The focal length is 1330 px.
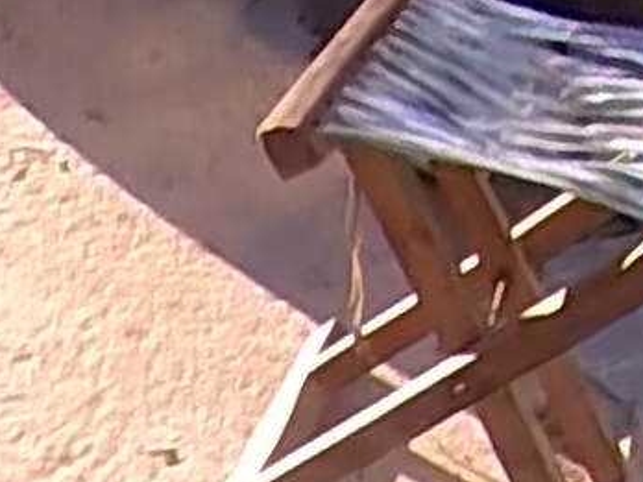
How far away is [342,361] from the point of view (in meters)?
0.899

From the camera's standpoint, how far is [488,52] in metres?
0.788

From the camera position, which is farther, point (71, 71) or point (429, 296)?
point (71, 71)

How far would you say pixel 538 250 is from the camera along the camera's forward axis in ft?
2.724

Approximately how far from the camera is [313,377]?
2.966ft

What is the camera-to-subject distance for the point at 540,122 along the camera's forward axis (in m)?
0.719

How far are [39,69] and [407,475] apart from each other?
0.696 m

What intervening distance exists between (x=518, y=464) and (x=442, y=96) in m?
0.208

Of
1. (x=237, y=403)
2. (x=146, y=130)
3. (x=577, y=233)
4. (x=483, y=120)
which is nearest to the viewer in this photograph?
(x=483, y=120)

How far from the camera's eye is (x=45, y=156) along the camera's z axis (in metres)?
1.181

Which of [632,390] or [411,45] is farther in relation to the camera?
[632,390]

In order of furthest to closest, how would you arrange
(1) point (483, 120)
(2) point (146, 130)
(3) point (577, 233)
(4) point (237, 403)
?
(2) point (146, 130), (4) point (237, 403), (3) point (577, 233), (1) point (483, 120)

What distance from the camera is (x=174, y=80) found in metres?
1.437

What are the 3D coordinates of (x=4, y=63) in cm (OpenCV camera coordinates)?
(-32.9, -18.5, 137.1)

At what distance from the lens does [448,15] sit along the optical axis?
2.618 feet

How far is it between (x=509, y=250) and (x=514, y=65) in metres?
0.115

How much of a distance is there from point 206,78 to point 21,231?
0.438 meters

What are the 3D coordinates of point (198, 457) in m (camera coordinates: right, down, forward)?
(-0.080, 0.142, 0.862)

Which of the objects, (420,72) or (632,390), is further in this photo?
(632,390)

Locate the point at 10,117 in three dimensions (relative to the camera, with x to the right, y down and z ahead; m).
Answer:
(-0.293, -0.118, 1.241)

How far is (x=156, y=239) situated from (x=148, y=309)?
4.00 inches

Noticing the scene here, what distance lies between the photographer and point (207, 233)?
1197mm

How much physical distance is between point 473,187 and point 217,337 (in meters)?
0.284
